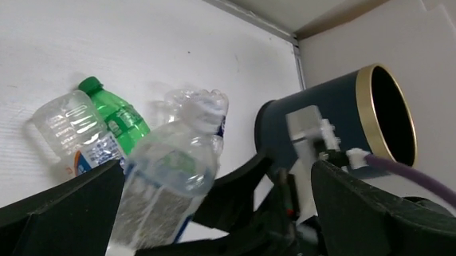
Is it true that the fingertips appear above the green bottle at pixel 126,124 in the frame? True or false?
false
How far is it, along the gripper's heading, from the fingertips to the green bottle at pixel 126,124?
approximately 0.199 metres
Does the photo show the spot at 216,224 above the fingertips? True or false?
false
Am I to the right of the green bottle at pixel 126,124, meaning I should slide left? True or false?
true
